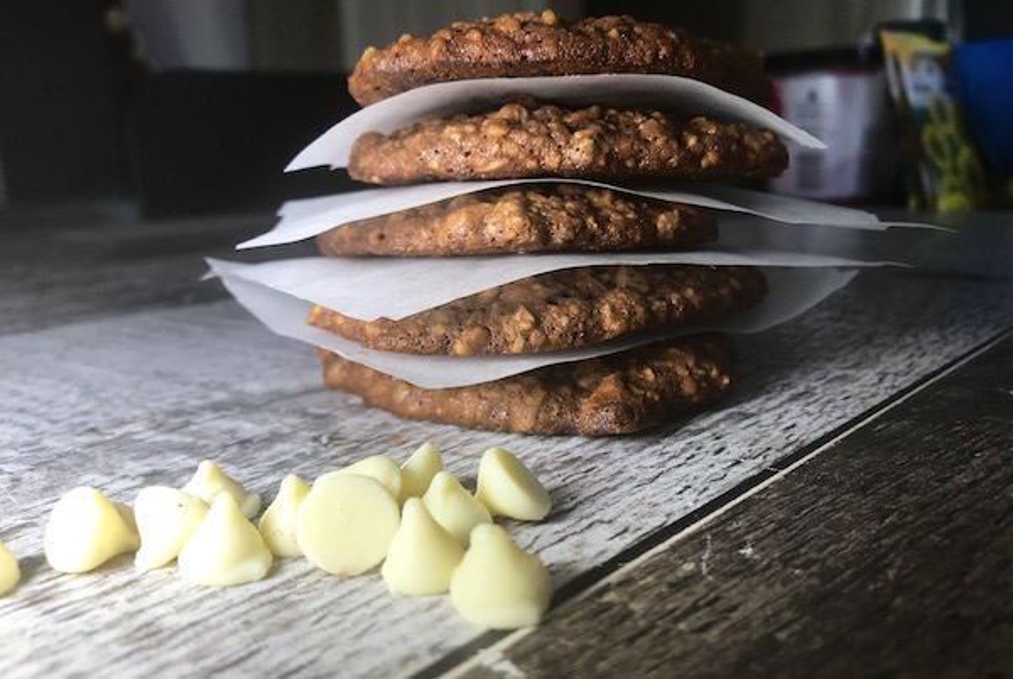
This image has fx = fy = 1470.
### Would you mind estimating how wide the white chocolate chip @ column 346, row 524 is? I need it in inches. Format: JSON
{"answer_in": 0.5}

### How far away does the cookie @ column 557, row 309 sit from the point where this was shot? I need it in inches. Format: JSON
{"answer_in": 9.1}

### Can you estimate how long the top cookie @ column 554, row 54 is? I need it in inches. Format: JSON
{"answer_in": 2.5}

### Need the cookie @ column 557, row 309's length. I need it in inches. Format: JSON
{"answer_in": 2.9}

